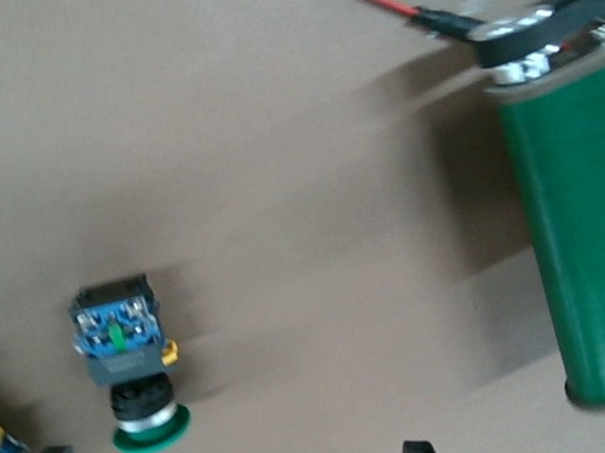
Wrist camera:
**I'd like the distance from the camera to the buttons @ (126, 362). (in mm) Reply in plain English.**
The range from the camera to the buttons @ (126, 362) is 241 millimeters.

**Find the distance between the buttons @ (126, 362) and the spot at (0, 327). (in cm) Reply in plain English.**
The 3D distance between the buttons @ (126, 362) and the spot at (0, 327) comes to 6.7 centimeters.

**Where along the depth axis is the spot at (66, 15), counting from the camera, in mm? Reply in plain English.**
In camera coordinates, the spot at (66, 15) has a depth of 223 millimeters.

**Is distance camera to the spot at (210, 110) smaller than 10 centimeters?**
no

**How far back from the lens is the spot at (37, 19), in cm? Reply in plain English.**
The camera is separated from the spot at (37, 19) by 22.1 centimeters.

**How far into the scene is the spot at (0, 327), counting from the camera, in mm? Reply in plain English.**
The spot at (0, 327) sits 254 millimeters from the camera.

